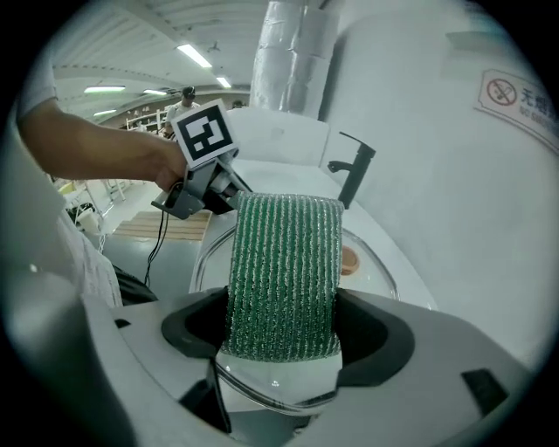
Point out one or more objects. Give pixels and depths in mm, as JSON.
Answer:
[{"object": "knob", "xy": [349, 259], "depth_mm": 130}]

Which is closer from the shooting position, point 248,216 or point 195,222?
point 248,216

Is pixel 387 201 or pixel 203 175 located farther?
pixel 387 201

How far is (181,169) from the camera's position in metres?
0.138

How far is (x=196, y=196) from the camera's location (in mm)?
161

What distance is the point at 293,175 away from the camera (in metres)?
0.521

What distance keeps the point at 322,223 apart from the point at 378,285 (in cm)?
20.4

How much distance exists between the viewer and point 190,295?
0.201 ft

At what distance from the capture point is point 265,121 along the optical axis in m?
0.518

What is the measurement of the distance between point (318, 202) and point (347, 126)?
1.946 ft

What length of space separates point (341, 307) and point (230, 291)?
67mm

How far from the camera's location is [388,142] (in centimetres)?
28.7

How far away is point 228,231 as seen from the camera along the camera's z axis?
0.216 metres

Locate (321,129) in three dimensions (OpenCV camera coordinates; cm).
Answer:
(20.2, -47.5, 56.5)

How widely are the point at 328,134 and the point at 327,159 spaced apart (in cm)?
13.5

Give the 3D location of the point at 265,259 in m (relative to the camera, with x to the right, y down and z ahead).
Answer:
(-0.010, 0.022, 0.079)

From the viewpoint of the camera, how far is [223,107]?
0.375ft

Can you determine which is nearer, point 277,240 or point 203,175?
point 277,240
